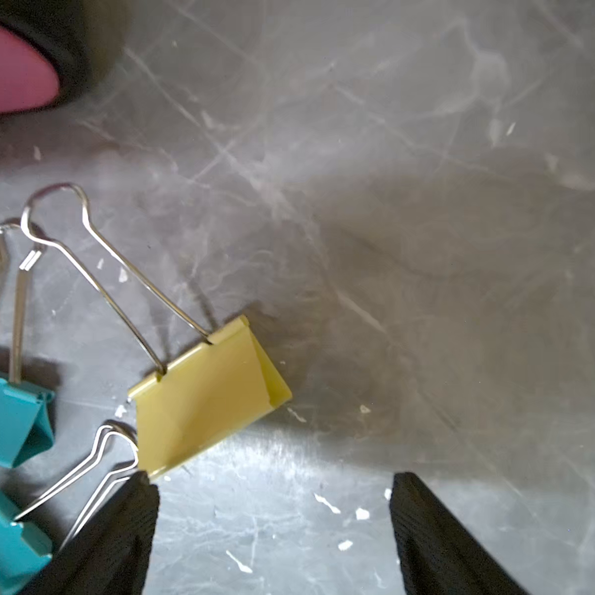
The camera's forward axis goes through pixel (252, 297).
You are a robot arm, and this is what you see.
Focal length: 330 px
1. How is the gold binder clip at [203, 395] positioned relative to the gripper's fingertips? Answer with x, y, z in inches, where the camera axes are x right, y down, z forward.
(-0.9, -0.8, 0.7)
